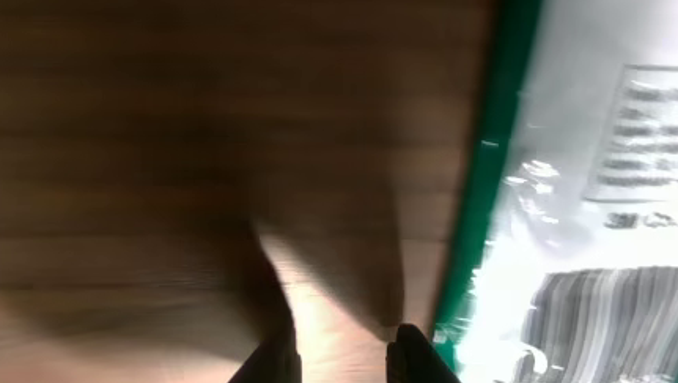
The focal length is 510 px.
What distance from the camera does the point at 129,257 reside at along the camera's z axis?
0.080 m

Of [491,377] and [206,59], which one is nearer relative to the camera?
[206,59]

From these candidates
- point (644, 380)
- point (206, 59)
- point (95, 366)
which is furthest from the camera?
point (644, 380)

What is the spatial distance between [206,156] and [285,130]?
12mm

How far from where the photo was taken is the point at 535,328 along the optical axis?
0.100 m

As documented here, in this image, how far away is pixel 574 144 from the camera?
8.5 centimetres

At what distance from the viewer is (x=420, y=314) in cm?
9.9

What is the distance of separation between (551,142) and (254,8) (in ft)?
0.171

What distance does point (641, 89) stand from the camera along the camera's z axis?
82mm

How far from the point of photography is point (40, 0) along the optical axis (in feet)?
0.199

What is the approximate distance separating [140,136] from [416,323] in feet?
0.202

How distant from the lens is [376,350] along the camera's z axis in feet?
0.333

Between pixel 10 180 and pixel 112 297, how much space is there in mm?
24

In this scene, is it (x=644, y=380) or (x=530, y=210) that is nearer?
(x=530, y=210)

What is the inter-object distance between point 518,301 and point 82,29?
85 mm

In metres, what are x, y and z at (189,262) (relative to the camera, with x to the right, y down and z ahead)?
(-0.024, 0.011, 0.083)

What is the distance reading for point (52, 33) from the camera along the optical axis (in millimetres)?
63

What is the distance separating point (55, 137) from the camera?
0.226ft

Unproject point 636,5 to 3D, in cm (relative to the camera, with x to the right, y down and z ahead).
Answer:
(4.5, -2.8, 7.6)

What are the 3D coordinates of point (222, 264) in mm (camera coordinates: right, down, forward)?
(-19, 12, 84)

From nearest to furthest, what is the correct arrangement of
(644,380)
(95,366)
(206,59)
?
(206,59), (95,366), (644,380)

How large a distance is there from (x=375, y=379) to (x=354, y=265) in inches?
1.16

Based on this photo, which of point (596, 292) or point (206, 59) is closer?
point (206, 59)
